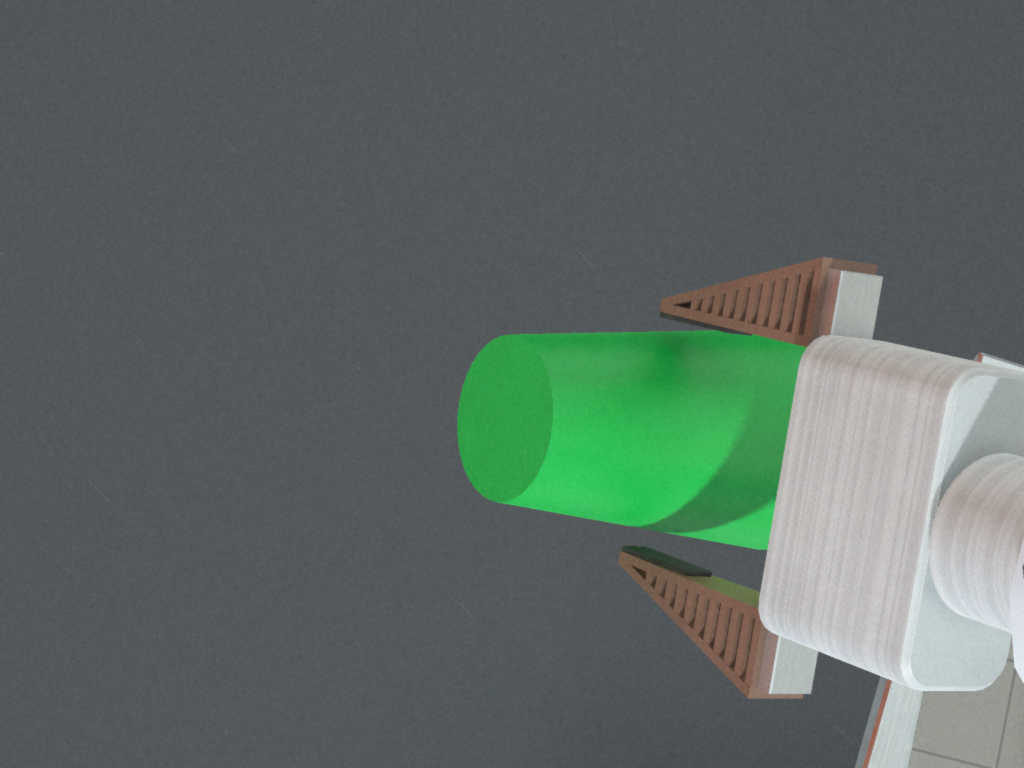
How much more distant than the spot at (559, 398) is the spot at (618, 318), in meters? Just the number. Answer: 1.09
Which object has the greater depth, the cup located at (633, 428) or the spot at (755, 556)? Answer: spot at (755, 556)
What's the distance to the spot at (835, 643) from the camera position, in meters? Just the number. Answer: 0.59
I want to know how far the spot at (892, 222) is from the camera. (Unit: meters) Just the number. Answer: 1.76
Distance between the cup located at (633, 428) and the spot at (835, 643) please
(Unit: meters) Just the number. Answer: 0.10
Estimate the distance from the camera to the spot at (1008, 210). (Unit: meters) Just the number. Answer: 1.77
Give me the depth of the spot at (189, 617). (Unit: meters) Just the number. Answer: 1.67
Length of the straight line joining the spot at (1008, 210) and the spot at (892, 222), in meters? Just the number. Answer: 0.09
